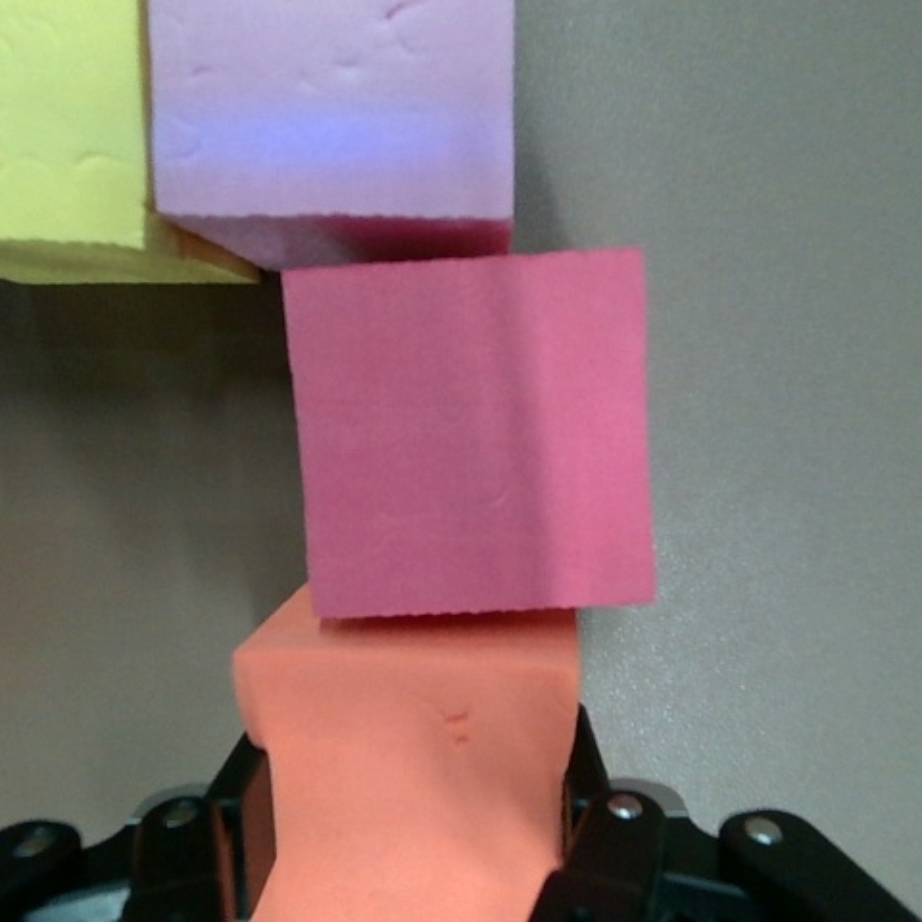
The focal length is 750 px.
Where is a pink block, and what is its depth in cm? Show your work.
Location: (473, 388)
Edges: (462, 259), (485, 610)
Apparent size = √((485 - 462)² + (610 - 259)²) = 352 px
Actual size ≈ 5.8 cm
Depth = focal length · actual size / apparent size = 750 · 5.8 / 352 = 12.4 cm
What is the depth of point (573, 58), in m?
0.173
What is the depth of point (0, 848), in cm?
10.3
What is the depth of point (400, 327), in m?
0.122
